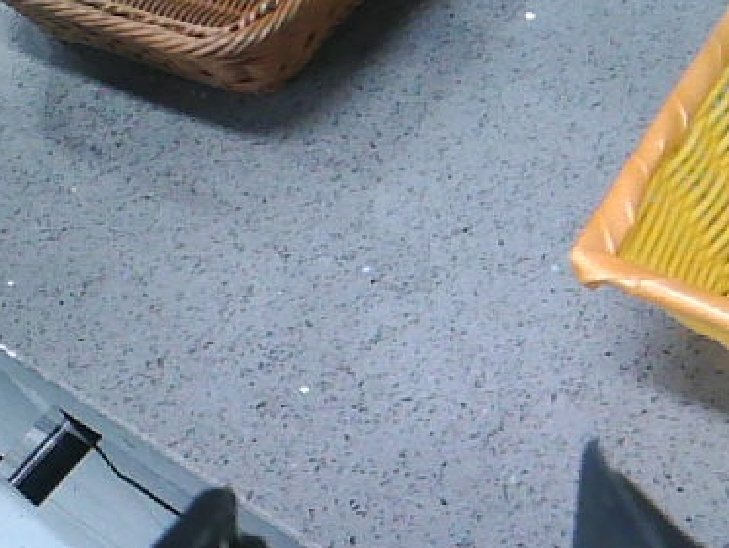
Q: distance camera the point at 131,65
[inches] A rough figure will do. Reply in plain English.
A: The point at 131,65 lies at roughly 21 in from the camera.
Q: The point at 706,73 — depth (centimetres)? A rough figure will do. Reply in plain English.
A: Looking through the camera, the point at 706,73 is about 35 cm away.
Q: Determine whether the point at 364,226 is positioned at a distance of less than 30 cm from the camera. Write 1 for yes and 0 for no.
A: 0
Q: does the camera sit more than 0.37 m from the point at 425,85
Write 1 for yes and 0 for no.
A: 1
